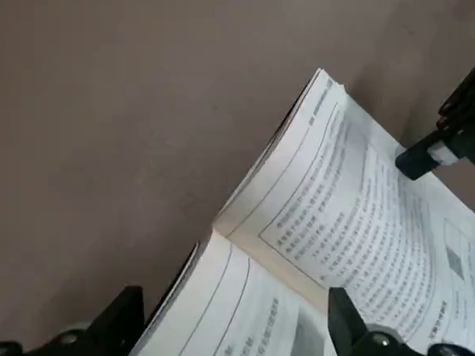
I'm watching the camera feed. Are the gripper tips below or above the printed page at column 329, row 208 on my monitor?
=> below
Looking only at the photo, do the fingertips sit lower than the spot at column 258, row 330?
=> no
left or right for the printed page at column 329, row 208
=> right
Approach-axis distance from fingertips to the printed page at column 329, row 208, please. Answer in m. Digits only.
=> 0.032
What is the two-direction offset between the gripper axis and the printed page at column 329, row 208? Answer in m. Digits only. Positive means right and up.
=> (0.051, 0.037)
